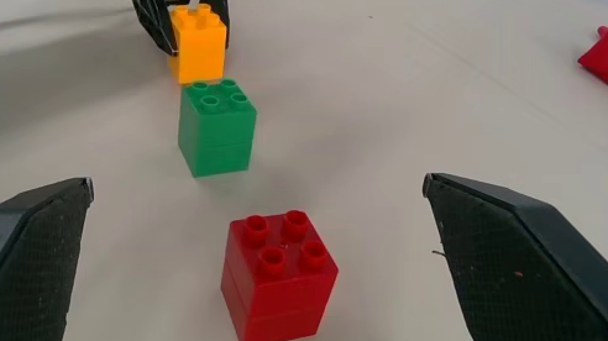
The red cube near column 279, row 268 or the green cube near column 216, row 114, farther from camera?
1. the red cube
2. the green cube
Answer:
2. the green cube
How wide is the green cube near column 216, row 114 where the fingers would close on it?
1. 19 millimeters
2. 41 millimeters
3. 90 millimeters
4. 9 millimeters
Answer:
2. 41 millimeters
